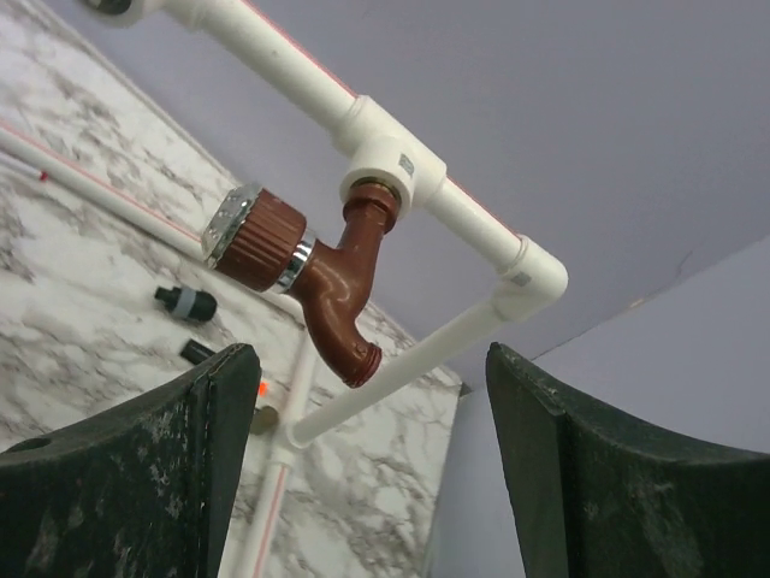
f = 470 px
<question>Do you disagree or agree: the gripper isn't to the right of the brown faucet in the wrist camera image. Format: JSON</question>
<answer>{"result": "disagree"}</answer>
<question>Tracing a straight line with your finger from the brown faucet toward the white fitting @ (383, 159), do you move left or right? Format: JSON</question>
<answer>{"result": "right"}</answer>
